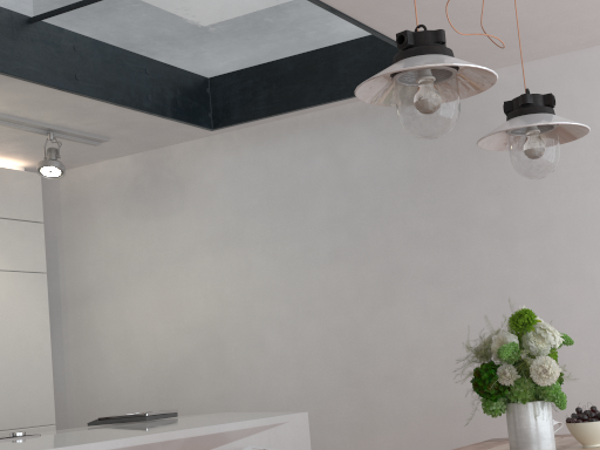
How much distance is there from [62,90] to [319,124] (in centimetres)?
144

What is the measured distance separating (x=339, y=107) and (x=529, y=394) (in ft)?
10.2

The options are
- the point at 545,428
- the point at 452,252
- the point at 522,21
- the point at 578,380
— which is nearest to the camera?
the point at 545,428

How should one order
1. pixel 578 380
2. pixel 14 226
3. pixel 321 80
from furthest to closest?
pixel 14 226
pixel 321 80
pixel 578 380

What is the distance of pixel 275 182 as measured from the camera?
5.93 metres

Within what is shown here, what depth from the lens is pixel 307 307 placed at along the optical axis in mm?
5752

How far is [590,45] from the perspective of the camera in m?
4.99

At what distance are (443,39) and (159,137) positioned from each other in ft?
12.1

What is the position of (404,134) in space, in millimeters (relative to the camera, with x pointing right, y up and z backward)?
(559, 483, -5521)

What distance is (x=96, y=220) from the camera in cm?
662

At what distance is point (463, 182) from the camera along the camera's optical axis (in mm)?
5316

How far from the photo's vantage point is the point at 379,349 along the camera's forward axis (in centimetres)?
550

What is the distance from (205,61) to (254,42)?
382mm

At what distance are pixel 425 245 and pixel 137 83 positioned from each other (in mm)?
1723

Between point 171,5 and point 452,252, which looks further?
point 452,252

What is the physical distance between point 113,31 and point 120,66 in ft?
0.85

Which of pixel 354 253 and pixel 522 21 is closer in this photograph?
pixel 522 21

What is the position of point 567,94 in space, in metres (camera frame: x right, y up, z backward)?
(1.32, 0.64, -5.06)

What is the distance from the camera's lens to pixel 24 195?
640 cm

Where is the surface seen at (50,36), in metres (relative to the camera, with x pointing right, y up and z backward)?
(-1.17, 0.88, -5.02)

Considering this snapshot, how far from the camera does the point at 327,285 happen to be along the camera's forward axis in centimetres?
570

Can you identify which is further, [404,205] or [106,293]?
[106,293]

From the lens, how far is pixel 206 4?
4.93 meters
